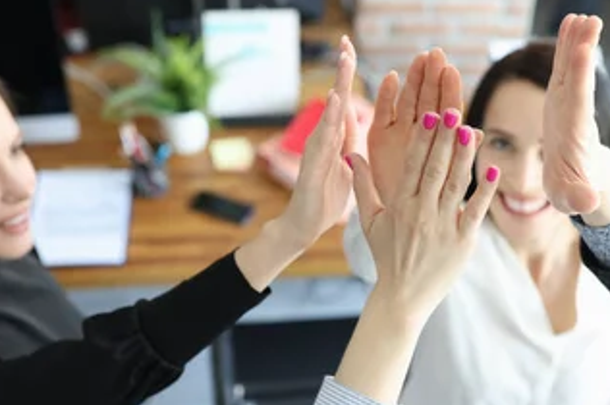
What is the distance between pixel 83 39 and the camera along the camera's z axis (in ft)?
9.27

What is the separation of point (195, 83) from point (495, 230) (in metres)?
1.05

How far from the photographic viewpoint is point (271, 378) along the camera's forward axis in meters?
2.29

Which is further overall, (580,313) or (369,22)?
(369,22)

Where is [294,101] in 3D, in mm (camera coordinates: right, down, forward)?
(-25, -251, 2574)

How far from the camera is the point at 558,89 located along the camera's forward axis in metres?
1.04

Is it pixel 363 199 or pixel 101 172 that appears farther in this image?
pixel 101 172

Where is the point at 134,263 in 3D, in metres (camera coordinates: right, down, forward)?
(-0.36, 0.13, 2.21)

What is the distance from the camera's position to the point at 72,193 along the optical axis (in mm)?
2379

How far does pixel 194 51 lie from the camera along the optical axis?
8.11ft

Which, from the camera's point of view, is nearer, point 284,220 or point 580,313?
point 284,220

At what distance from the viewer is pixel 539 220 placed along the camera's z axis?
1.56 metres

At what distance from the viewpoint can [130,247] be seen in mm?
2249

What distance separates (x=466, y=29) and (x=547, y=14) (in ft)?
4.99

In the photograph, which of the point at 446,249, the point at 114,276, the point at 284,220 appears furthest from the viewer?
the point at 114,276

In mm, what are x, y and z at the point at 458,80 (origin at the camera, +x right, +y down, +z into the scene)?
(162, -129, 1082)

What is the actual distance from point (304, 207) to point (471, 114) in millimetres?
573

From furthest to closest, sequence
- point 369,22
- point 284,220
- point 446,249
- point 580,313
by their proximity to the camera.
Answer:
point 369,22 → point 580,313 → point 284,220 → point 446,249

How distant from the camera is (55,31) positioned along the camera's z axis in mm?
2349

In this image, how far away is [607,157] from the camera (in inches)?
41.5

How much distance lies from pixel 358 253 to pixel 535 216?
0.97 feet

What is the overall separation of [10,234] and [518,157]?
781 millimetres

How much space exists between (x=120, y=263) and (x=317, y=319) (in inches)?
18.5
